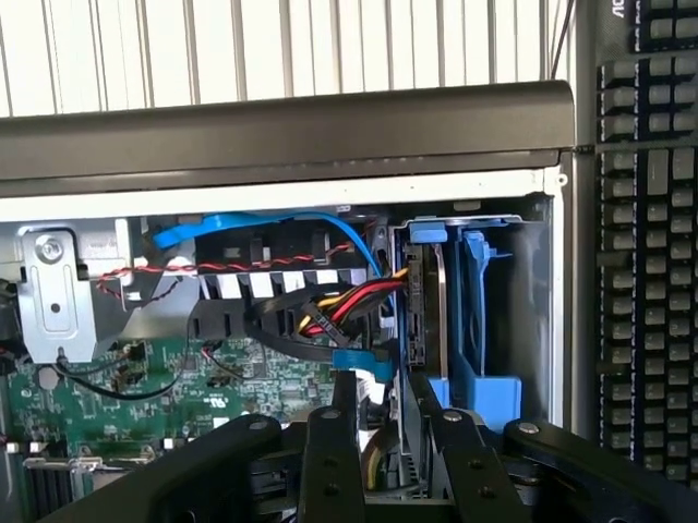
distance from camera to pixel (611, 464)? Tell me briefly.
The distance between the lens and pixel (611, 464) is 8.4cm.
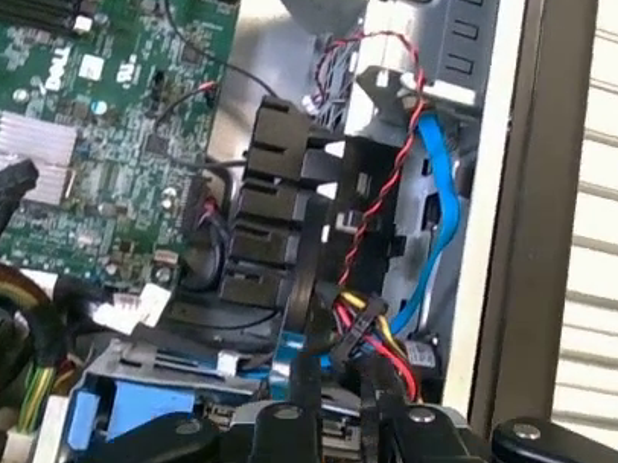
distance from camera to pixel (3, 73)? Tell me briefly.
The distance between the lens and pixel (3, 73) is 33.3cm.
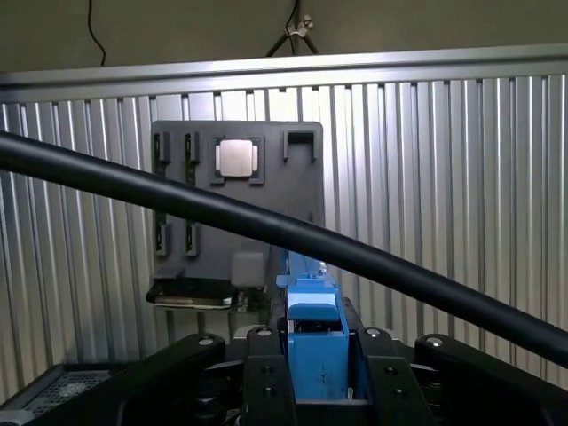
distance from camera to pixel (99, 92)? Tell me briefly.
The distance between the lens and pixel (99, 92) is 42.0cm.
